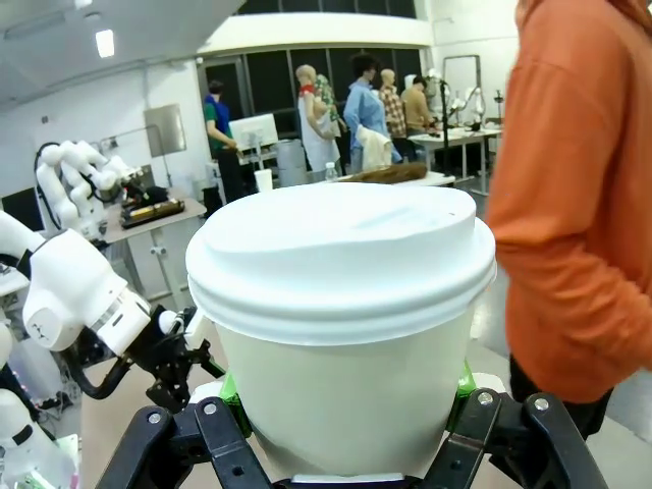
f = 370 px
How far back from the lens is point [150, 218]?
Approx. 1.95 m.

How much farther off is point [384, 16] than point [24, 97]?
Approx. 2.75 m.

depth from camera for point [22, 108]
Approx. 4.09 m.

